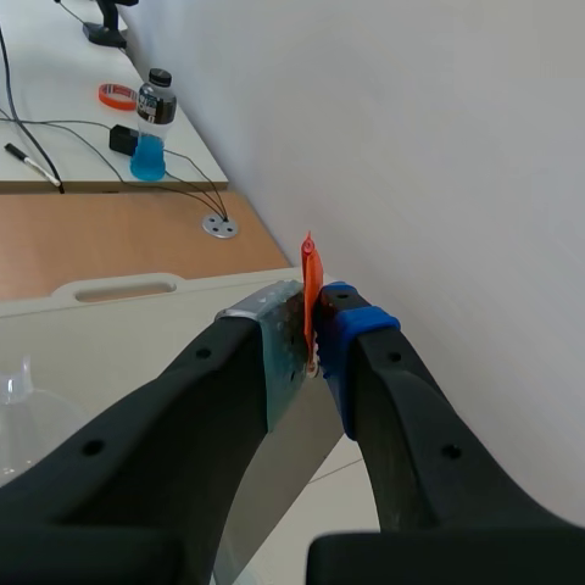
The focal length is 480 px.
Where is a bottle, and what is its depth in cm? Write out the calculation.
Position in the image: (155, 110)
Endpoints: (148, 179), (160, 70)
Size in the image = sqrt((160 - 148)^2 + (179 - 70)^2) = 110 px
True size ≈ 22.3 cm
Depth = focal length * true size / size in the image = 480 * 22.3 / 110 = 97.3 cm
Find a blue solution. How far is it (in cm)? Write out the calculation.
Position in the image: (148, 163)
Endpoints: (148, 134), (148, 179)
Size in the image = 179 - 134 = 45 px
True size ≈ 9.1 cm
Depth = focal length * true size / size in the image = 480 * 9.1 / 45 = 97.1 cm
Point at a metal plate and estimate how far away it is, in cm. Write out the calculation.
Position in the image: (215, 226)
Endpoints: (202, 226), (237, 226)
Size in the image = 237 - 202 = 35 px
True size ≈ 7.0 cm
Depth = focal length * true size / size in the image = 480 * 7.0 / 35 = 96.0 cm
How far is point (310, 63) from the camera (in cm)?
84.8
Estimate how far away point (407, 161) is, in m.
0.71
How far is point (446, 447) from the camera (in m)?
0.07
